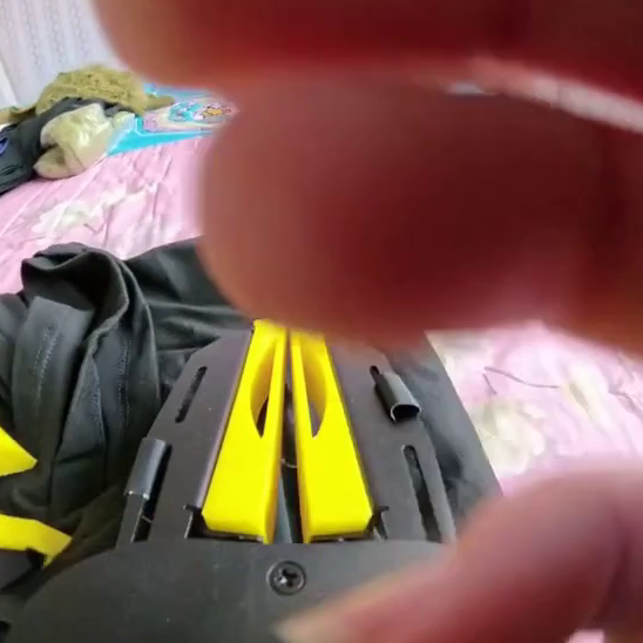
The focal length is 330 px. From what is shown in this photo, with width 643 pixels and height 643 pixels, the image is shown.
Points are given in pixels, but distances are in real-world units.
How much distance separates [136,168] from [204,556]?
621 mm

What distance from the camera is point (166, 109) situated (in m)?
0.70

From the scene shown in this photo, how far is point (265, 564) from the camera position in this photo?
4.4cm

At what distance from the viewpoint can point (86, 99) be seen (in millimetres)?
499

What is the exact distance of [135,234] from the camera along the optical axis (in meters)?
0.37

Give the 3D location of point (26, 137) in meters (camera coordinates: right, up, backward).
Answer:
(-0.608, 0.389, -0.442)

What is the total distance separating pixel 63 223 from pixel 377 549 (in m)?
0.53

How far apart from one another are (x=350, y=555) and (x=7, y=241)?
577mm

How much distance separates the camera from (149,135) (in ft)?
1.93

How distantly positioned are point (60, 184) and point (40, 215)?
0.376ft

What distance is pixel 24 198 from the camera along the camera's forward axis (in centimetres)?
41.9

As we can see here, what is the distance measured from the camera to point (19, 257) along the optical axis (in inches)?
12.52

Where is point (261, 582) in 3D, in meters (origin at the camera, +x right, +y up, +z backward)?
(-0.009, -0.042, -0.042)

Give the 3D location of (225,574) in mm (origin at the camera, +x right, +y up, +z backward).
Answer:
(-15, -41, -42)

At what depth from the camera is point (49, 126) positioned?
411 millimetres

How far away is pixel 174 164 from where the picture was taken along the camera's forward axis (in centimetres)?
49.2

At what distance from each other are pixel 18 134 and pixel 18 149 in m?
0.05

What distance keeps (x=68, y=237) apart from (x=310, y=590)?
0.48 m
